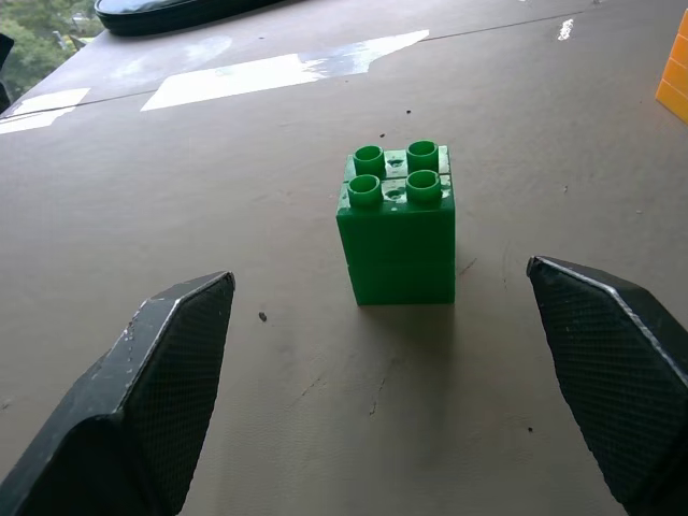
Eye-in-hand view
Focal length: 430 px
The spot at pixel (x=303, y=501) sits 9.7 centimetres from the camera.
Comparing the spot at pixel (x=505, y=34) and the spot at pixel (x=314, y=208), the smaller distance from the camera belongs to the spot at pixel (x=314, y=208).
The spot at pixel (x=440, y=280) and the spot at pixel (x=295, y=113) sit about 16.3 centimetres from each other.
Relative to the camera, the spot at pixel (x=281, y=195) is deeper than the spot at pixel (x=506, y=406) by 8.6 centimetres.
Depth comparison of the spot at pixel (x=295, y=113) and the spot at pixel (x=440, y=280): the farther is the spot at pixel (x=295, y=113).
